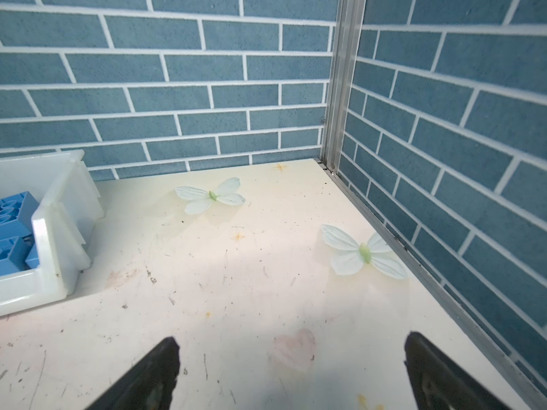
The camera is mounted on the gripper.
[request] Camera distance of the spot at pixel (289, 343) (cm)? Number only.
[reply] 20.0
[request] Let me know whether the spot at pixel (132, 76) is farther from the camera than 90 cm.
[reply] no
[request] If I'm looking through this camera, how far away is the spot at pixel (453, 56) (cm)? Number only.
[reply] 26.7
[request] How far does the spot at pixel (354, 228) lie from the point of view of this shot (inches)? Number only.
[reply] 12.6
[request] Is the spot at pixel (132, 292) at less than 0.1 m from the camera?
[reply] no
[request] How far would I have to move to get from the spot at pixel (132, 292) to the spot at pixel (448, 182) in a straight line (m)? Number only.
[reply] 0.395
